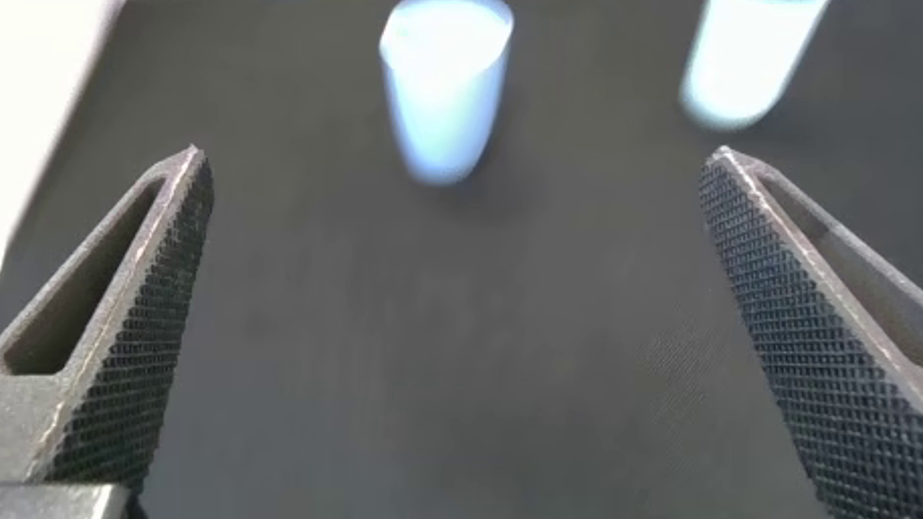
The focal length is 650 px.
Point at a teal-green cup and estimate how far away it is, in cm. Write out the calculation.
Position in the image: (754, 35)
Edge pixels: (704, 11), (799, 60)
Span in pixels = √((799 - 704)² + (60 - 11)²) = 107 px
True span ≈ 7.4 cm
Depth = focal length · true span / span in pixels = 650 · 7.4 / 107 = 45.0 cm
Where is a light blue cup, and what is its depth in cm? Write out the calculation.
Position in the image: (441, 83)
Edge pixels: (384, 74), (499, 95)
Span in pixels = √((499 - 384)² + (95 - 74)²) = 117 px
True span ≈ 7.5 cm
Depth = focal length · true span / span in pixels = 650 · 7.5 / 117 = 41.7 cm
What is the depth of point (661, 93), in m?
0.537
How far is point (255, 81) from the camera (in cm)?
59.3
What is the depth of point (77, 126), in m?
0.556
